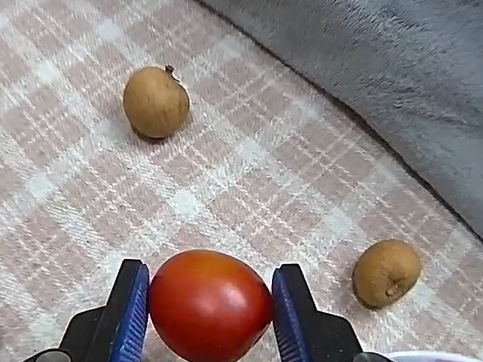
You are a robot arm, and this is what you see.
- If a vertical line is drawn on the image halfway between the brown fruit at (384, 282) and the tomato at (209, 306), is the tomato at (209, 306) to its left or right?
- Left.
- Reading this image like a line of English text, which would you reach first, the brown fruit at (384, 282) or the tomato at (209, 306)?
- The tomato.
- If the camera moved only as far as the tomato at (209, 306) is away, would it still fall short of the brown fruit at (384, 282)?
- Yes.
